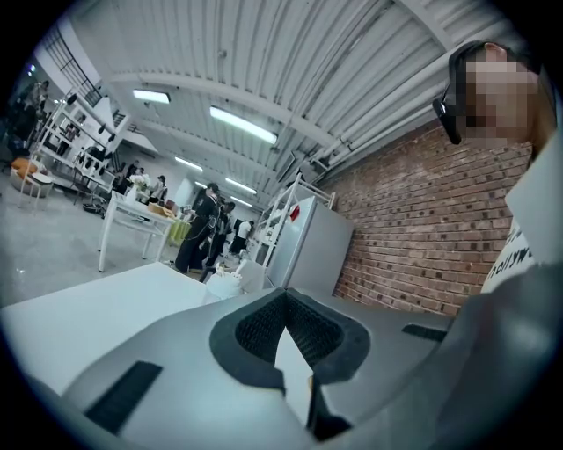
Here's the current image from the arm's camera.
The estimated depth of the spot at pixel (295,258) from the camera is 104 cm.
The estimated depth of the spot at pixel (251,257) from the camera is 268 cm.
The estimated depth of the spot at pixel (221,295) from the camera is 29 cm.
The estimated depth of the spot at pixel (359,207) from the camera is 140 cm.
